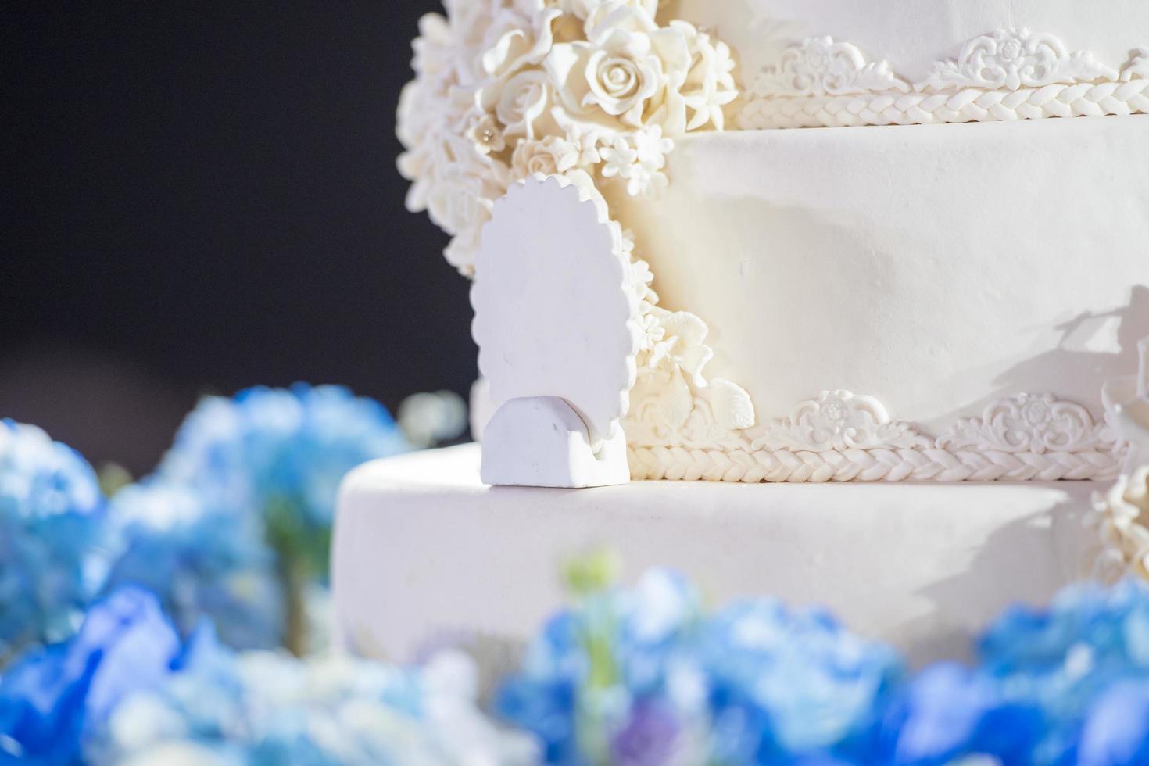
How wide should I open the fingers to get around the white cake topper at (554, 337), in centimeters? around 5.5 centimeters
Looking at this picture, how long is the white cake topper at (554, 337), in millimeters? around 105 millimeters
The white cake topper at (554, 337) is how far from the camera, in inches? around 26.3 inches
